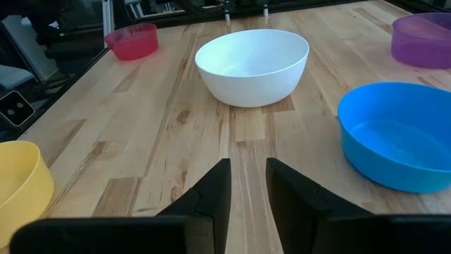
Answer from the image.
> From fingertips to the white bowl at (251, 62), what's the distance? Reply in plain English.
Measured from the fingertips, the white bowl at (251, 62) is 12.6 inches away.
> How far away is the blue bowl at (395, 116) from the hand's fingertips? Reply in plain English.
From the fingertips, the distance to the blue bowl at (395, 116) comes to 9.2 inches.
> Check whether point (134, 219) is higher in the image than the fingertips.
No.
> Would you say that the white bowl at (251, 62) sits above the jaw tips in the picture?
Yes.
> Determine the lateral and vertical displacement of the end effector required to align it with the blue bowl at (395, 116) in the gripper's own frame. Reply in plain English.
The sideways and vertical offset from the gripper's axis to the blue bowl at (395, 116) is 7.1 inches to the right and 0.9 inches down.
